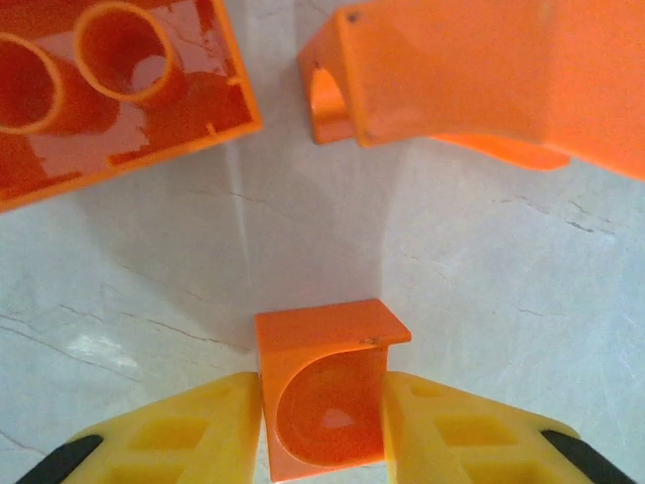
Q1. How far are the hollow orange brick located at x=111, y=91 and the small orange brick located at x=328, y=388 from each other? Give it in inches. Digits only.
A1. 2.8

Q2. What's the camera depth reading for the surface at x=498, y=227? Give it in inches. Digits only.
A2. 4.0

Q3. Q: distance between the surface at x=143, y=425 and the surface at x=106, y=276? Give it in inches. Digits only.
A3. 1.3

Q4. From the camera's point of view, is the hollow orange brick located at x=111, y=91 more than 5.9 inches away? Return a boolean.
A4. false

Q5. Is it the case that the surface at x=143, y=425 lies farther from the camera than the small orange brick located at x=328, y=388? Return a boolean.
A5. false

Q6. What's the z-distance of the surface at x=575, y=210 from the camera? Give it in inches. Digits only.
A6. 4.2

